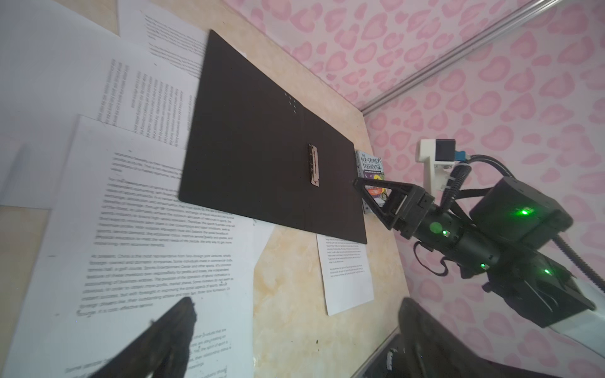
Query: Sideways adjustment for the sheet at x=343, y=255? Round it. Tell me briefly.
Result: Roughly 12 centimetres right for the sheet at x=343, y=255.
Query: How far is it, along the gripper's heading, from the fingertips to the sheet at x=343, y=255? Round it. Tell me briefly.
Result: Something like 31 centimetres.
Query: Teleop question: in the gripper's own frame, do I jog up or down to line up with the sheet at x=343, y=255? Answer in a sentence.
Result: It's down.
